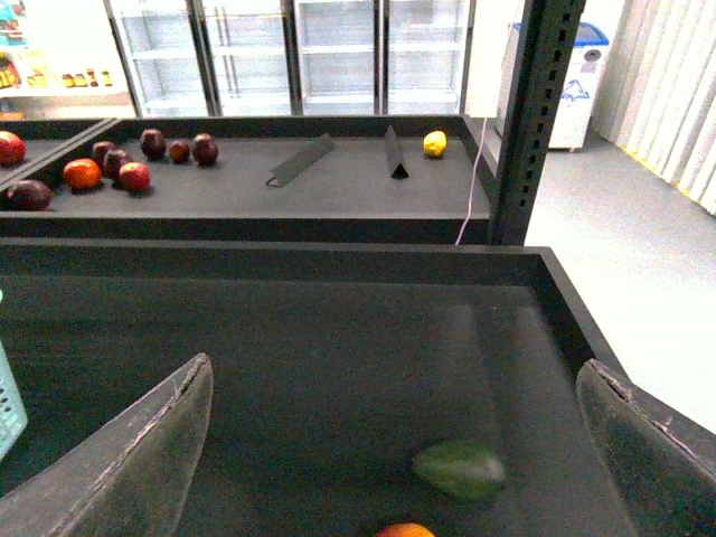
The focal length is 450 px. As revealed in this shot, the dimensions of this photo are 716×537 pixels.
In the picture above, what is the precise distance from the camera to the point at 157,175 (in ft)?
4.10

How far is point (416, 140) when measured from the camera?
1.45 meters

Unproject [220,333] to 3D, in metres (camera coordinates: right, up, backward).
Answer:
(-0.216, -0.094, -0.699)

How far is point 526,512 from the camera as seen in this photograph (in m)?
0.46

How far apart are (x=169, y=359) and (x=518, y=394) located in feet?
1.63

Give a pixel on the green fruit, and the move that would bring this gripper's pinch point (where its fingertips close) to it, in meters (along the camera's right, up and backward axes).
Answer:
(460, 467), offset (0.097, -0.177, -0.358)

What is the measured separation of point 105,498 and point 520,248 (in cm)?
78.6

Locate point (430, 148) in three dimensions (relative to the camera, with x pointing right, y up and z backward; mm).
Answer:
(211, 370, -1310)

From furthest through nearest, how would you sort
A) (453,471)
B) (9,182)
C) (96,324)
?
1. (9,182)
2. (96,324)
3. (453,471)

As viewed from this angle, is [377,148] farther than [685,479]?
Yes

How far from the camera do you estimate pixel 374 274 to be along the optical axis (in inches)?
31.47

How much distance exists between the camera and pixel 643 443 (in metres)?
0.08

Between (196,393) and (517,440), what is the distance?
525 mm

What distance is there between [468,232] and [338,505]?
0.56 m

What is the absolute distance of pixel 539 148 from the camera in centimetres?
68.2

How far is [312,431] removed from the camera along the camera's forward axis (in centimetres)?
54.5

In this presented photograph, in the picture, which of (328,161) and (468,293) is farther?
(328,161)

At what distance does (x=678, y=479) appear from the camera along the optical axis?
0.07m
